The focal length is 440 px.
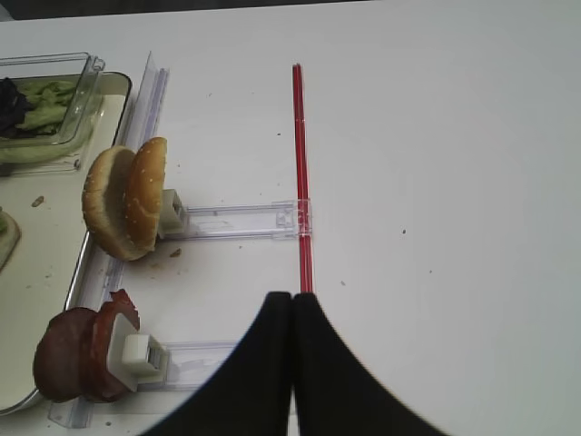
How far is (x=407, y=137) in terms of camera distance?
0.440m

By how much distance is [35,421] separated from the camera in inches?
12.32

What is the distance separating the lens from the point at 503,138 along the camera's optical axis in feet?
1.418

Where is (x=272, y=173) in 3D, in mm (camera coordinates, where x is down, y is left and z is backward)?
(-29, 19, -422)

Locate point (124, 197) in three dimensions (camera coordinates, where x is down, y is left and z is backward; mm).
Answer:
(-5, 125, -330)

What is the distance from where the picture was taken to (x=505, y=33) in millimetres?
526

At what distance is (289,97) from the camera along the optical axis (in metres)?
0.484

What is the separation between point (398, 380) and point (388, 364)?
1.2 centimetres

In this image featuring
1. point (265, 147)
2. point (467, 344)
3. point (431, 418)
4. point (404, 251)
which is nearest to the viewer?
point (431, 418)

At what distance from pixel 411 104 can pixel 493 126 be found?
0.083 m

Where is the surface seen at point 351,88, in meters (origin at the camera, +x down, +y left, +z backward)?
(-0.127, -0.064, -0.487)

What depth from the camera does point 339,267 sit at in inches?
14.18

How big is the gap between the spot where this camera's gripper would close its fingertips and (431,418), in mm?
202

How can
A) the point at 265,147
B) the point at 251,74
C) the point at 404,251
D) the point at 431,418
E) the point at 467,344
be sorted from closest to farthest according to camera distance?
the point at 431,418 → the point at 467,344 → the point at 404,251 → the point at 265,147 → the point at 251,74

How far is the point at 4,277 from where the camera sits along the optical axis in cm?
37.5

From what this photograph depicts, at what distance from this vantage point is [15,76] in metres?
0.486

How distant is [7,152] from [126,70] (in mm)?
167

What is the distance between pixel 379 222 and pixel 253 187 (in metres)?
0.120

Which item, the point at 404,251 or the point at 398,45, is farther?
the point at 398,45

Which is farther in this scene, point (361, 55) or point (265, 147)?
point (361, 55)

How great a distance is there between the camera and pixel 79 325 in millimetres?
278

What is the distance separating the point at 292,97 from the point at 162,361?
298 mm

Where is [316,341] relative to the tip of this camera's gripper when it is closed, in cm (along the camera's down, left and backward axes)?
(-0.5, -0.5, 2.9)

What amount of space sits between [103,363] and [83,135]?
10.37 inches

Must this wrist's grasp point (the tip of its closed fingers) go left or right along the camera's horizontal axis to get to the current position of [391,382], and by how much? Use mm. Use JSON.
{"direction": "right", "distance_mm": 68}

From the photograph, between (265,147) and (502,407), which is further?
(265,147)

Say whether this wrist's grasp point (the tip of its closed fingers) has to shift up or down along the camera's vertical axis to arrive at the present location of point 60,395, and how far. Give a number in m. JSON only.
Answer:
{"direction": "down", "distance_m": 0.081}
